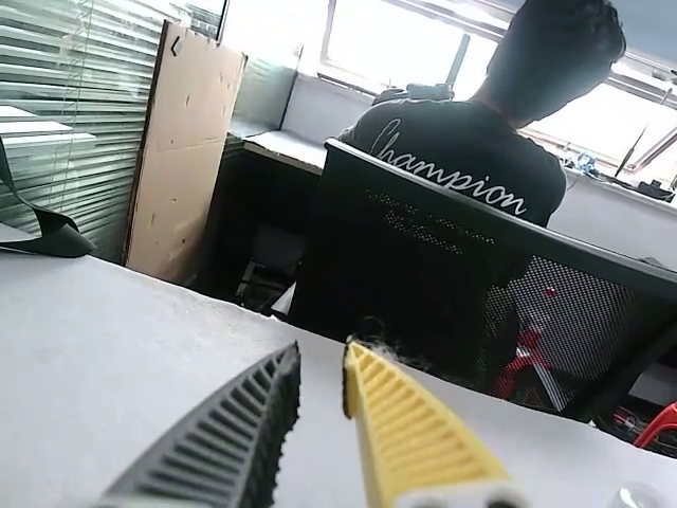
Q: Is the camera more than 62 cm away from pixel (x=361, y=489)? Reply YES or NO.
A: NO
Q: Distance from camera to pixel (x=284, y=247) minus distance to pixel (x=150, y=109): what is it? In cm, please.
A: From the camera, pixel (x=284, y=247) is more distant than pixel (x=150, y=109) by 108.8 cm.
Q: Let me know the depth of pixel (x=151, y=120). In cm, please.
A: Looking through the camera, pixel (x=151, y=120) is about 100.9 cm away.
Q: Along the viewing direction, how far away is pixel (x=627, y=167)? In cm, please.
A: The image puts pixel (x=627, y=167) at a depth of 252.6 cm.
